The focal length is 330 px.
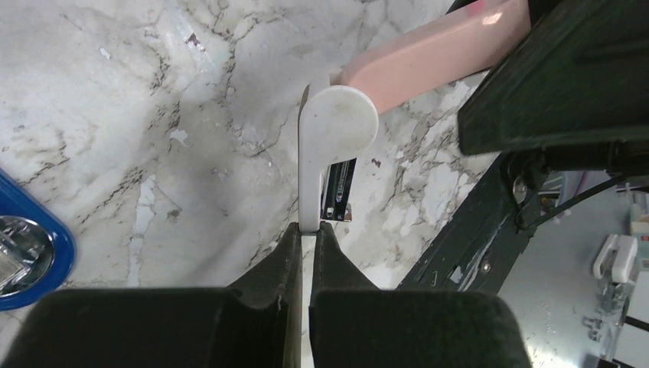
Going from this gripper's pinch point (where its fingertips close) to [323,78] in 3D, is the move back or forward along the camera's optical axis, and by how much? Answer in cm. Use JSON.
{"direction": "back", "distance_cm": 3.8}

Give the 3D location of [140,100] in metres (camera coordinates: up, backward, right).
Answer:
(0.039, -0.146, -0.083)

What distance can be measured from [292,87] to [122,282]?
0.432 feet

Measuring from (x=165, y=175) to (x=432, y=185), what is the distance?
0.676 ft

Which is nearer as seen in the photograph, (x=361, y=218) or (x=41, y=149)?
(x=41, y=149)

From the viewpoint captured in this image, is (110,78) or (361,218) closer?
(110,78)

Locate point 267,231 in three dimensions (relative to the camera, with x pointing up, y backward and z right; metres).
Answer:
(-0.025, -0.187, -0.034)

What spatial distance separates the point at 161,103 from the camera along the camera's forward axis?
0.497 ft

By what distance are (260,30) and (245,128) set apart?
5.5 centimetres

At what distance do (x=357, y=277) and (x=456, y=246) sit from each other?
24.8 cm

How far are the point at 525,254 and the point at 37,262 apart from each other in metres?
0.437

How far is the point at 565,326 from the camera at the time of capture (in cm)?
48.4

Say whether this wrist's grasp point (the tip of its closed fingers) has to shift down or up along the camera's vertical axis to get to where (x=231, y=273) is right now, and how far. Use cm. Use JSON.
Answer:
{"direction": "down", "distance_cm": 2.6}

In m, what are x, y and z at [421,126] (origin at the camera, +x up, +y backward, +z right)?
(0.050, -0.267, 0.075)

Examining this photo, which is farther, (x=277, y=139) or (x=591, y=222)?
(x=591, y=222)

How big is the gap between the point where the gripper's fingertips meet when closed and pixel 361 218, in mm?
87

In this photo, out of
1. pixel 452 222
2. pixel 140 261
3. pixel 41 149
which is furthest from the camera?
pixel 452 222

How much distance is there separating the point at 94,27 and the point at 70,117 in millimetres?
39

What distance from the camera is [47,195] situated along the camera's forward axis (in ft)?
0.421

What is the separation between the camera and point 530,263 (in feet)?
1.309

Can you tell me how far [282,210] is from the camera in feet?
0.632

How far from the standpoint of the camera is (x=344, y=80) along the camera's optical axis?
0.106 meters

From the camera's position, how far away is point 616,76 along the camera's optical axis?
0.086 metres

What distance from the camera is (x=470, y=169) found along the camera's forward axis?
1.028ft

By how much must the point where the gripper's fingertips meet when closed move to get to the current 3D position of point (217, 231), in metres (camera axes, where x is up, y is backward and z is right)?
(-0.004, -0.021, -0.049)

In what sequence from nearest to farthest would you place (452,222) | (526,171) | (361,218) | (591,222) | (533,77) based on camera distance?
(533,77) → (361,218) → (452,222) → (526,171) → (591,222)

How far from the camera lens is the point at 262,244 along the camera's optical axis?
18.6 centimetres
